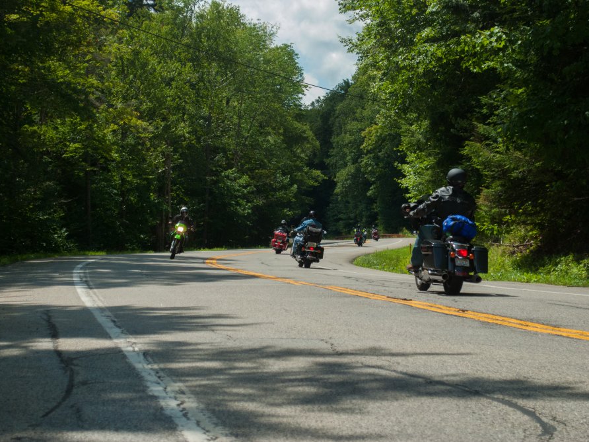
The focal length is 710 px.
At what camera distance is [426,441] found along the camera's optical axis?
12.0 feet

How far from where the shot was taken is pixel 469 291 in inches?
469

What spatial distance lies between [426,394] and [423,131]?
966 inches

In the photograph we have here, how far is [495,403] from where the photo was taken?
14.3 feet

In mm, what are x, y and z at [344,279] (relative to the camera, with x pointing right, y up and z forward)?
(1072, -1265, 15174)

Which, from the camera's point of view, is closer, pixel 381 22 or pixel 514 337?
pixel 514 337

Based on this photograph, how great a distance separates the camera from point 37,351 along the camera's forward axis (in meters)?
6.16

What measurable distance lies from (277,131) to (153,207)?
873 inches

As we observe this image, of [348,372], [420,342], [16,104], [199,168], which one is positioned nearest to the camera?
[348,372]

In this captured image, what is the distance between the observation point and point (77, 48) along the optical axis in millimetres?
31451

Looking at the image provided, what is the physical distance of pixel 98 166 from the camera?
44.6 meters

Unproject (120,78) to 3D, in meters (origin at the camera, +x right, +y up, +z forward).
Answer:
(-10.76, 8.78, 43.57)

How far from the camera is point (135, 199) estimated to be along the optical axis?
4511 centimetres

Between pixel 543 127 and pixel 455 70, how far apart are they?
10182 mm

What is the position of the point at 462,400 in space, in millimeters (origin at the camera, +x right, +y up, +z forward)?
(1055, -1127, 4428)

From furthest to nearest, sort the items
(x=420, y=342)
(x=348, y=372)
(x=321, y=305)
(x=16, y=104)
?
(x=16, y=104), (x=321, y=305), (x=420, y=342), (x=348, y=372)

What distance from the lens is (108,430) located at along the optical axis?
3826 mm

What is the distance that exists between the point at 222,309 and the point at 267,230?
54.4 m

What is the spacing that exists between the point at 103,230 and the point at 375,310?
1465 inches

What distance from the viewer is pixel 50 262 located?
22.3 metres

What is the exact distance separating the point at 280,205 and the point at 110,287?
5313 cm

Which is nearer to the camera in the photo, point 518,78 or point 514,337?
point 514,337

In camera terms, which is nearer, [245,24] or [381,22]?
[381,22]
